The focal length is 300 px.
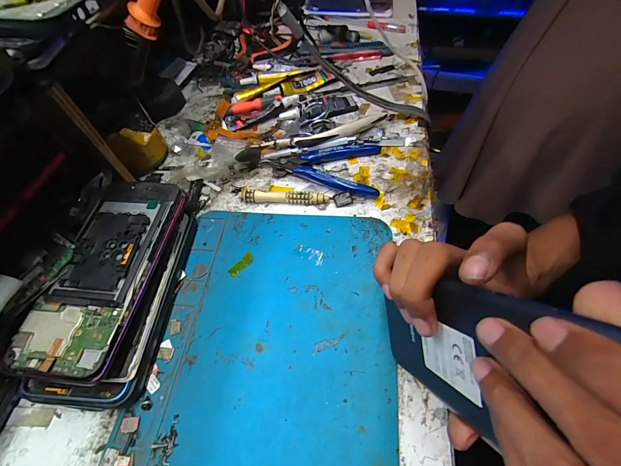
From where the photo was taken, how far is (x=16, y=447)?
0.22m

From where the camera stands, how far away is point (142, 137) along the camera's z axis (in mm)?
331

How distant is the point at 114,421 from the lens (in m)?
0.22

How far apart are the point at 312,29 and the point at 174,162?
0.34 meters

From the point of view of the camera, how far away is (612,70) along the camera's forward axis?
48.7 cm

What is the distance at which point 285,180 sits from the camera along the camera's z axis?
338mm

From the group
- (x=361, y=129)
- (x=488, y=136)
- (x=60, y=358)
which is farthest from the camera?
(x=488, y=136)

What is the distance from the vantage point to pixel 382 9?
0.52 meters

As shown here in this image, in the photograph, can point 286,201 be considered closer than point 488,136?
Yes

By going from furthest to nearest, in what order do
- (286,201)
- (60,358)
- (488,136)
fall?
(488,136)
(286,201)
(60,358)

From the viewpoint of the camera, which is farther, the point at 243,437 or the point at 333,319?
the point at 333,319

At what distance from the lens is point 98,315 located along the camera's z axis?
211mm

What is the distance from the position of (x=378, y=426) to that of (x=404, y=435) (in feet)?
0.06

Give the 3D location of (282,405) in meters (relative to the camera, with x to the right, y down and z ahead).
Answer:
(-0.020, 0.124, 0.219)

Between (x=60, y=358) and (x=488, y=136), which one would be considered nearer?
(x=60, y=358)

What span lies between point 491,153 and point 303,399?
2.313 feet

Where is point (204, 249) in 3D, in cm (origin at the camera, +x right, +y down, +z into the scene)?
(-10.3, 1.6, 29.5)

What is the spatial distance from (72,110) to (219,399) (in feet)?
0.86

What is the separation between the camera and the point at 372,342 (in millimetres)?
235

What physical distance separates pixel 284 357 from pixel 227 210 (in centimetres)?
16.4

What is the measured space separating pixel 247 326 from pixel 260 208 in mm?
124

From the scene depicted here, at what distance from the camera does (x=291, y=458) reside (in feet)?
0.66

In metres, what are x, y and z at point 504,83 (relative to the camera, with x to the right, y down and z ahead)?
(0.398, -0.306, 0.625)
